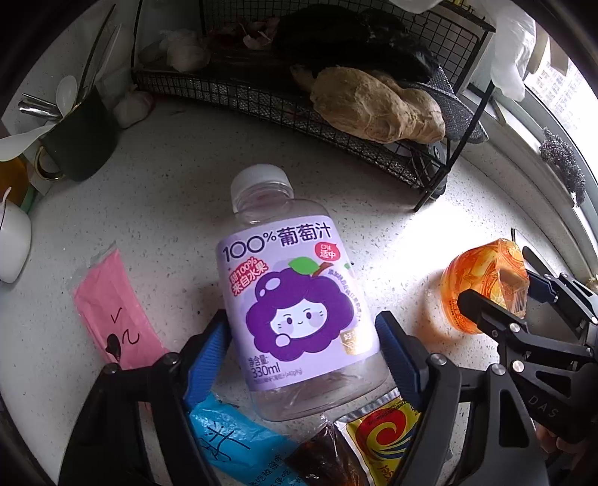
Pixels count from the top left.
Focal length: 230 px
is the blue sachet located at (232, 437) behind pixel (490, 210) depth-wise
No.
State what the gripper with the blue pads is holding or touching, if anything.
Its blue-padded jaws are on either side of the clear plastic bottle with the purple and white label.
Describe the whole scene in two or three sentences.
A speckled white countertop holds a clear plastic bottle with a purple and white label, several colourful packets and an orange patterned item. Behind them are a black wire rack holding a knobbly brown item, and a dark mug with utensils in it. A window lets in light on the right, and black gripper parts reach in from the bottom and right.
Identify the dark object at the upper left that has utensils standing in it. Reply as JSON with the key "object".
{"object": "mug"}
